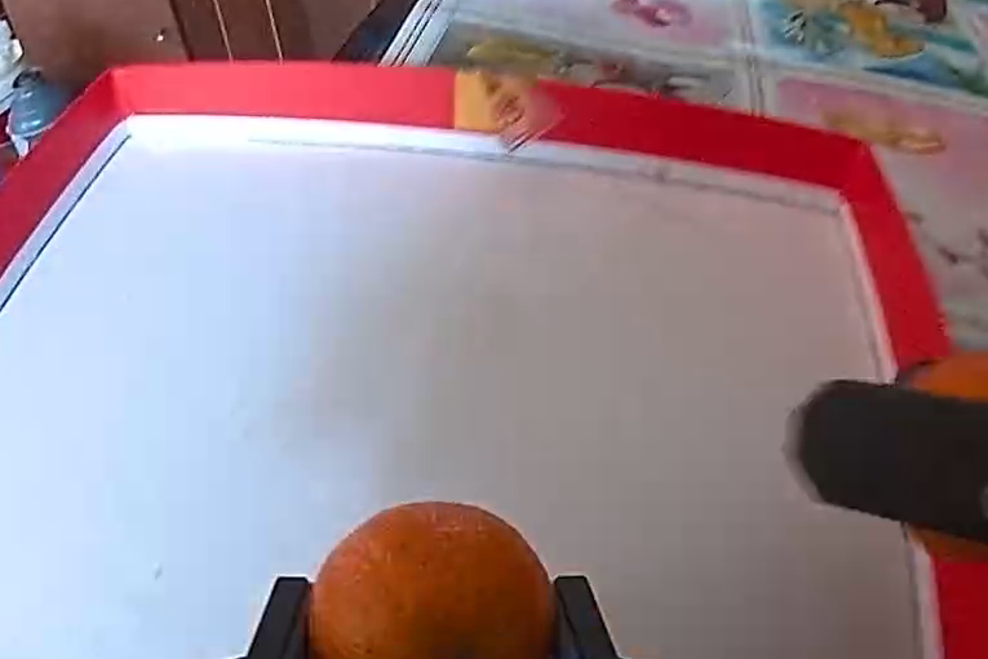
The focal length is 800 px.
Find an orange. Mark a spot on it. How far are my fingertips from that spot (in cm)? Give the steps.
Where the fingertips would meet: at (424, 610), depth ≈ 13.1 cm
Orange: at (430, 620), depth ≈ 9.7 cm
Ahead = object depth - fingertip depth = 9.7 - 13.1 = -3.4 cm
Right of the fingertips ≈ 0.1 cm
Down from the fingertips ≈ -0.7 cm
Total distance = sqrt(ahead^2 + right^2 + down^2) = sqrt((-3.4)^2 + 0.1^2 + (-0.7)^2) = 3.5 cm
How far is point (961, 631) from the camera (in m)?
0.133
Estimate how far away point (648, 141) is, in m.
0.225
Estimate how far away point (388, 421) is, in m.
0.182
